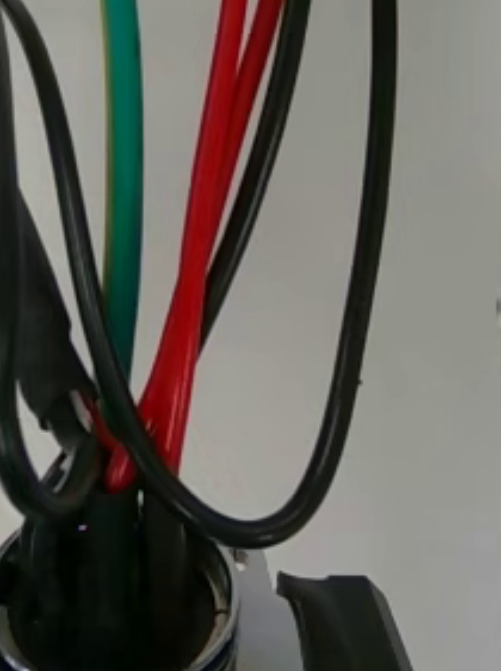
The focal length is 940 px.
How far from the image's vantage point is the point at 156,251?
0.708 feet

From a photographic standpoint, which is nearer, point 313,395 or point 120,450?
point 120,450

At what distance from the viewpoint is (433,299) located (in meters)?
0.225

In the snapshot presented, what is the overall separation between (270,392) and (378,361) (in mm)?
26

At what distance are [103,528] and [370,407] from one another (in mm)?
132

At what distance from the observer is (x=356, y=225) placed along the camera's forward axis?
0.222 metres

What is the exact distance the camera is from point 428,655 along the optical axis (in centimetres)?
22.7

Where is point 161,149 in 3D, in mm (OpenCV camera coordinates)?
(-21, -44, 216)

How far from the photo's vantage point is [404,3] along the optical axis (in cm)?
22.3

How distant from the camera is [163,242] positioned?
21.6 cm

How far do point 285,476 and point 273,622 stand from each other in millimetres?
112

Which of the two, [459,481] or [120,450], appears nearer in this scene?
[120,450]

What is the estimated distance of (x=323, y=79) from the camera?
220 mm

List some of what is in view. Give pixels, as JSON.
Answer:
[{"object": "green wire", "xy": [122, 144]}]

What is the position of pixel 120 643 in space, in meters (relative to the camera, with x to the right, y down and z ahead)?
(-0.013, 0.030, 0.097)

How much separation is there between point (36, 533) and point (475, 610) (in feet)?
0.498

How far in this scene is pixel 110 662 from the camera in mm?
97
